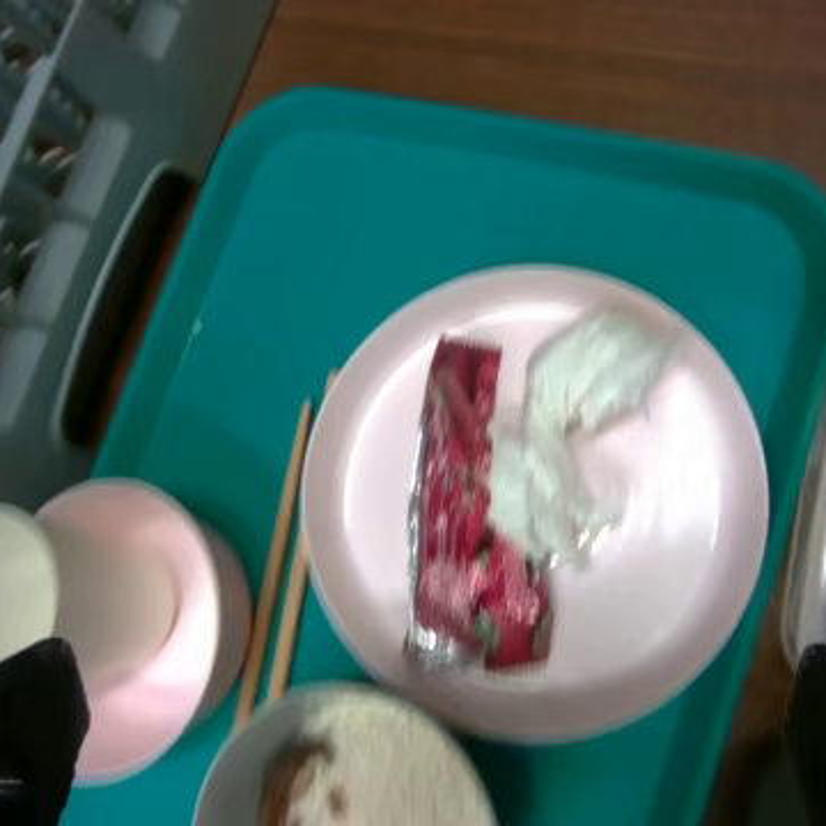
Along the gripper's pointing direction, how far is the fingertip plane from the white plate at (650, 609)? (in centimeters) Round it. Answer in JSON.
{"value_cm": 16}
